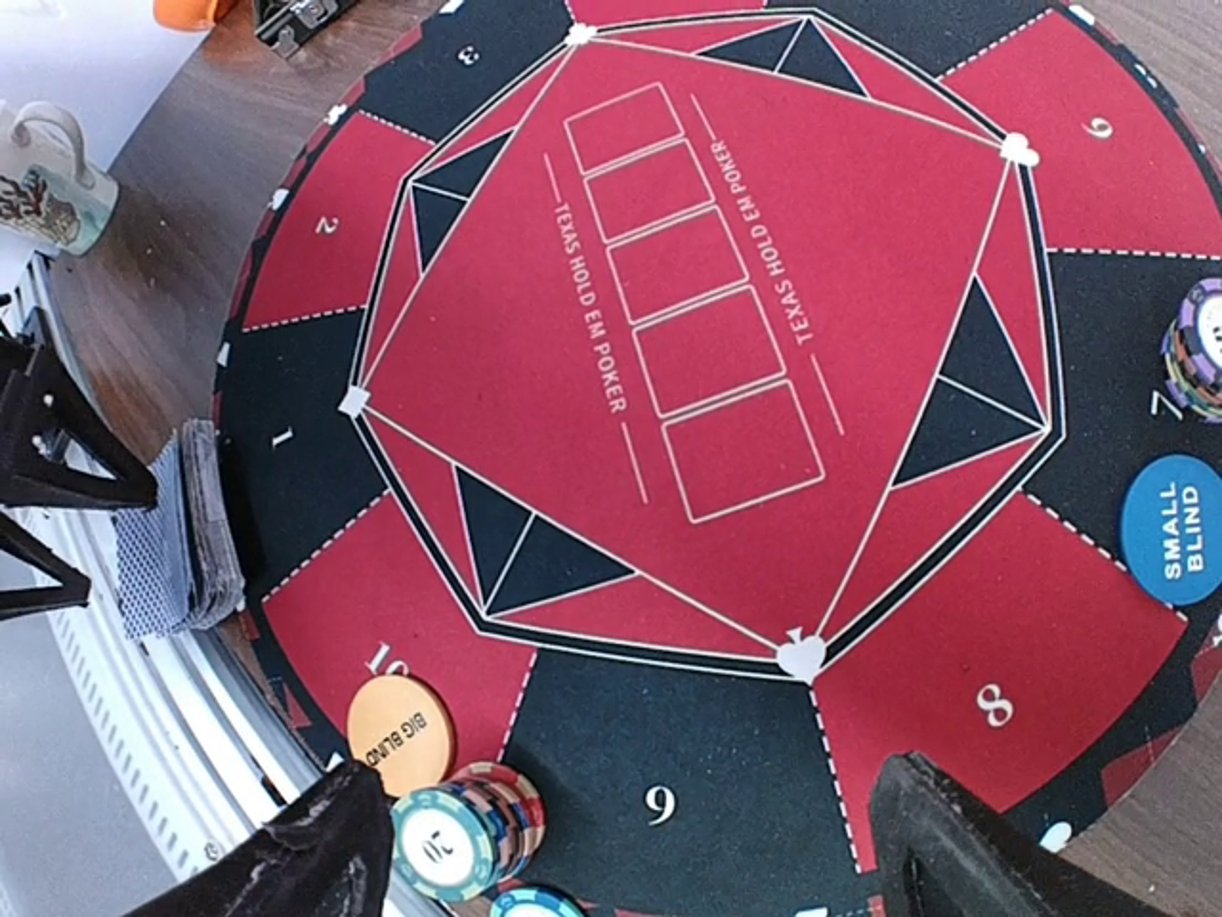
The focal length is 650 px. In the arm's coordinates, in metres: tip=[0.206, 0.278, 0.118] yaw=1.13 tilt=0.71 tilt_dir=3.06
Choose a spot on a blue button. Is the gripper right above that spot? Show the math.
Blue button: at (1173, 505)
Going straight down, the gripper lands at: (730, 706)
Gap right in the picture ≈ 0.153 m
Gap up in the picture ≈ 0.049 m
Picture right, in the arm's axes = (cos(yaw), sin(yaw)) = (cos(1.13), sin(1.13)) = (0.427, 0.904)
Picture up, in the arm's axes = (-sin(yaw), cos(yaw)) = (-0.904, 0.427)
Move = gap right × picture right + gap up × picture up = 0.153 × (0.427, 0.904) + 0.049 × (-0.904, 0.427) = (0.021, 0.159) m
New position = tip + move = (0.206, 0.278) + (0.021, 0.159) = (0.227, 0.437) m
Length of the move = √(0.021² + 0.159²) = 0.160 m
Lined up (within 0.02 m)? 0.160 ≥ 0.02, so no
